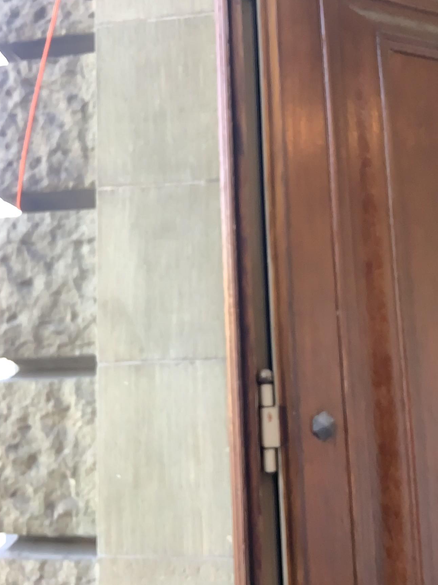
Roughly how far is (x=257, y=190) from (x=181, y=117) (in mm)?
381

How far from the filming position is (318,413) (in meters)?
1.30

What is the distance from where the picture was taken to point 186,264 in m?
1.54

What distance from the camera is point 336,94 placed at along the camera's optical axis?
145 centimetres

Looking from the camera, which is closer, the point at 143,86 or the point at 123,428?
the point at 123,428

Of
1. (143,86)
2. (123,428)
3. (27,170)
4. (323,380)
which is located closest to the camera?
(323,380)

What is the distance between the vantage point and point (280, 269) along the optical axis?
1336 millimetres

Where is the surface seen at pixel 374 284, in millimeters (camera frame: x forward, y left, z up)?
(1393, -394, 21)

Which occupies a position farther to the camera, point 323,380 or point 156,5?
point 156,5

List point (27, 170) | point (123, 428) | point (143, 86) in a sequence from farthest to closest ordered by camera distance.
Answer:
1. point (27, 170)
2. point (143, 86)
3. point (123, 428)

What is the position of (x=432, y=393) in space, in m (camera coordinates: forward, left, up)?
(1.41, -0.55, -0.26)

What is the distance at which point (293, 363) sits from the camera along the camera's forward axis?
4.27 ft

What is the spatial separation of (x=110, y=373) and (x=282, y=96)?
87cm

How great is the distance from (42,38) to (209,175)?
2.47ft

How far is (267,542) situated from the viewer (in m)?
1.29

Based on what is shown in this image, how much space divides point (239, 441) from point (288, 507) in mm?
187

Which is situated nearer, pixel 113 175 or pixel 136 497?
pixel 136 497

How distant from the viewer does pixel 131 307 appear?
1542mm

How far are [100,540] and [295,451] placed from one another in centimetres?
62

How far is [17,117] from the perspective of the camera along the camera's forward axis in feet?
5.74

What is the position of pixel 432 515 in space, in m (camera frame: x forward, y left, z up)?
(1.39, -0.54, -0.56)

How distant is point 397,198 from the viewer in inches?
58.1

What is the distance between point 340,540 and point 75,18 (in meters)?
1.67
